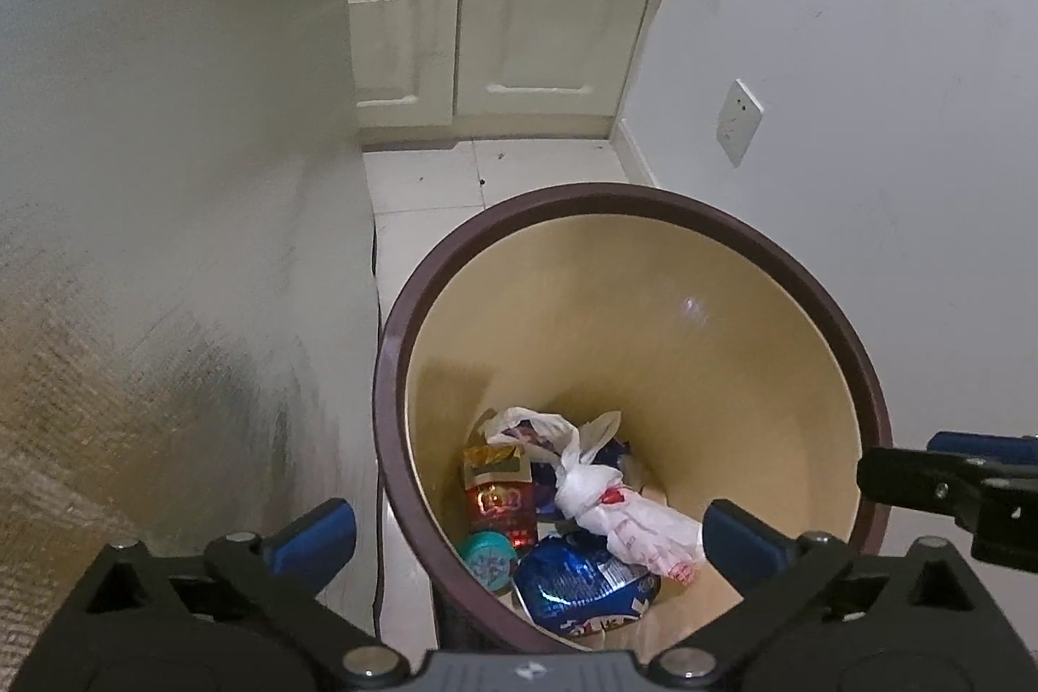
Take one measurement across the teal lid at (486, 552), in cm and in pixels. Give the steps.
True span ~ 4.5 cm
Endpoints: (470, 535), (511, 579)
Span in the image = sqrt((511 - 470)**2 + (579 - 535)**2) = 60 px
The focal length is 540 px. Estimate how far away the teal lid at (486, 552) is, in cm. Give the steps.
Depth = focal length * true span / span in the image = 540 * 4.5 / 60 = 40.5 cm
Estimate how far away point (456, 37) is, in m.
0.818
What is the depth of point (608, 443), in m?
0.433
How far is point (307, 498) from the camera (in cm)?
38.9
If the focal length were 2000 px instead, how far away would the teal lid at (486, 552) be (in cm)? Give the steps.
Depth = focal length * true span / span in the image = 2000 * 4.5 / 60 = 150.0 cm
